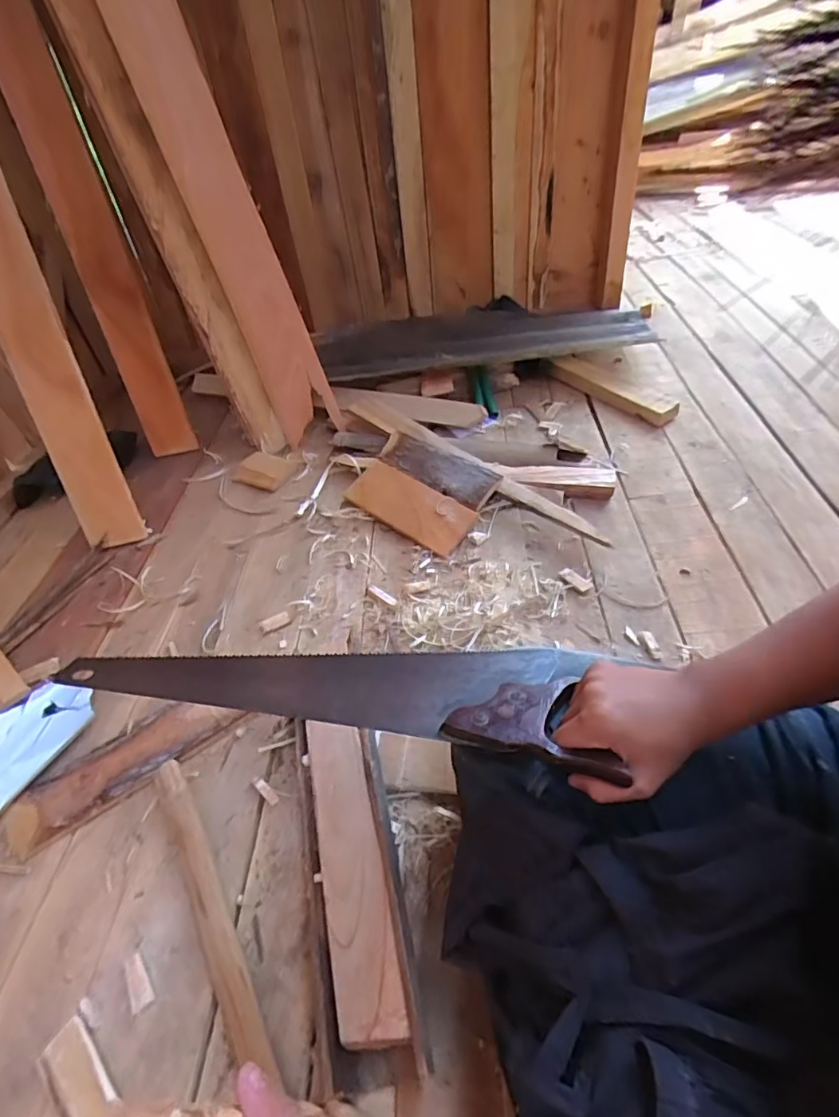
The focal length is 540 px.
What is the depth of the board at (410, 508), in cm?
92.1
